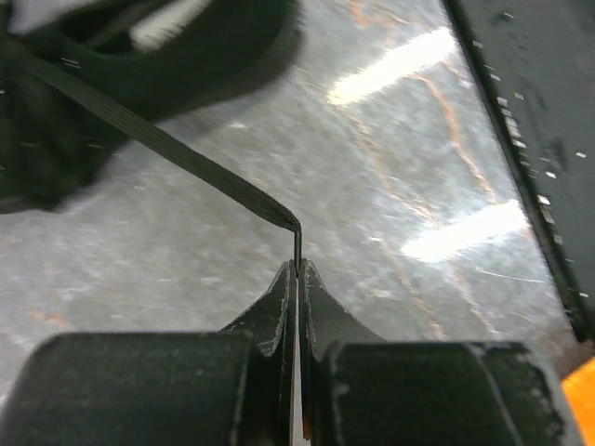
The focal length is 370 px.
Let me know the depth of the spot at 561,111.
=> 17.9 centimetres from the camera.
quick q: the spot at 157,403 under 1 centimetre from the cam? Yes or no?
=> no
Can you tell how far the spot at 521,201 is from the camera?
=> Around 18.9 centimetres.
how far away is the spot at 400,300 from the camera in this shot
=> 20.6 centimetres or so.
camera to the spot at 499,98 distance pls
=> Around 18.4 centimetres.
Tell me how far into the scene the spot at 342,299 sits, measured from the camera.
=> 21.2 centimetres, roughly.
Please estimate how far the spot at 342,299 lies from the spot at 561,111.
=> About 14.9 centimetres.
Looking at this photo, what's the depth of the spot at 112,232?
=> About 23.2 centimetres.
